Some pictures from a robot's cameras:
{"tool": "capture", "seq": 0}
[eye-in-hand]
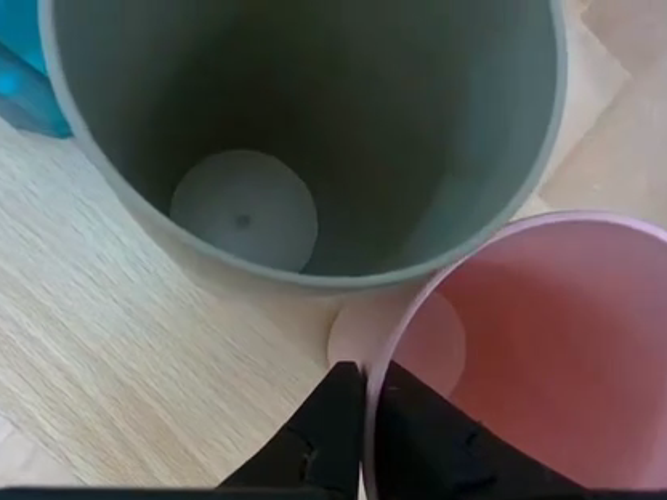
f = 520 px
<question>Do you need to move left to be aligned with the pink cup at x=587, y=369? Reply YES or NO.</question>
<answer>NO.</answer>
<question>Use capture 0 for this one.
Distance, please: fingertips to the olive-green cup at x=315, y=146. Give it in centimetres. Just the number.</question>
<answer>9.1</answer>
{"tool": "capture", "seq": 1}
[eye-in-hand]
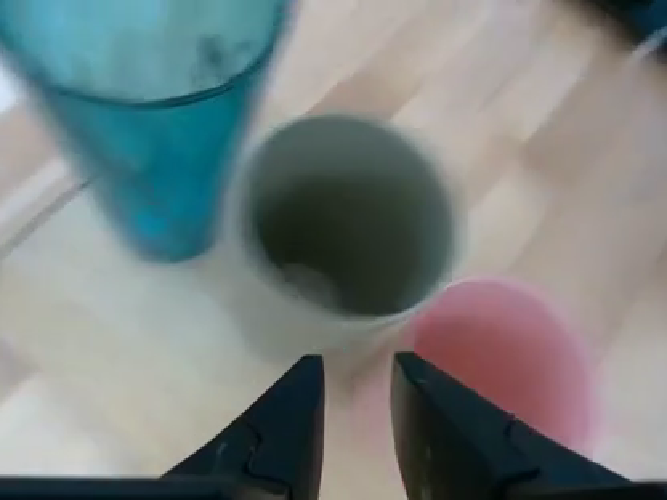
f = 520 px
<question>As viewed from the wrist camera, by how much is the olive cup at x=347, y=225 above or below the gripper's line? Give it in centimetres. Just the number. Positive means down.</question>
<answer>-0.4</answer>
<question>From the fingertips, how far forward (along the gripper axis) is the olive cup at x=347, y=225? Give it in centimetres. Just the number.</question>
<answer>13.6</answer>
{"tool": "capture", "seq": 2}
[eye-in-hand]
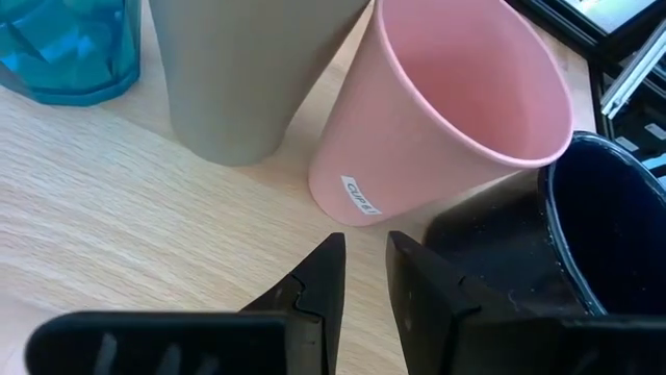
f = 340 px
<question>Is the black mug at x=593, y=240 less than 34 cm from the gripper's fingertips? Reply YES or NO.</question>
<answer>YES.</answer>
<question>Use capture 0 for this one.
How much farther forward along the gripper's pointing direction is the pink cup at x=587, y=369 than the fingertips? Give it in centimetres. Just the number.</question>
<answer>2.3</answer>
